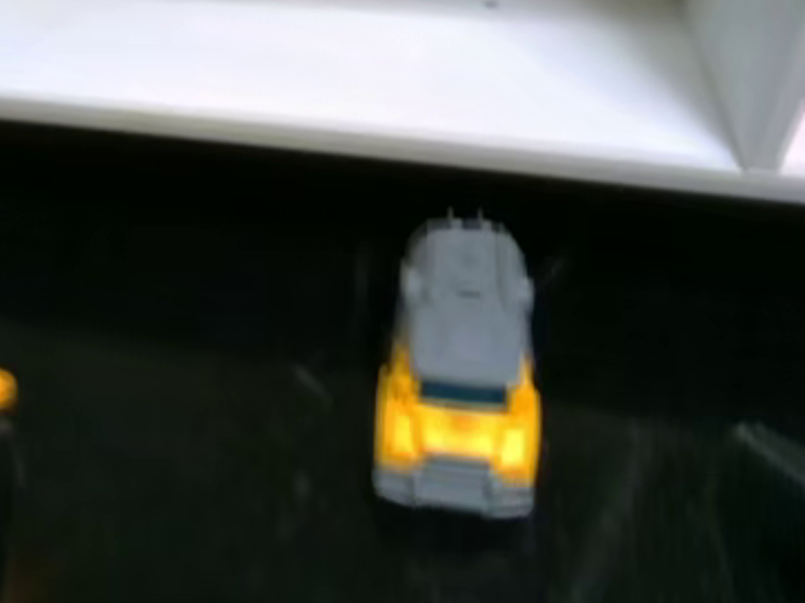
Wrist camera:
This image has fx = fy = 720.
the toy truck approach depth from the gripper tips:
13.8 centimetres
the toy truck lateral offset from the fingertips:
right 4.0 centimetres
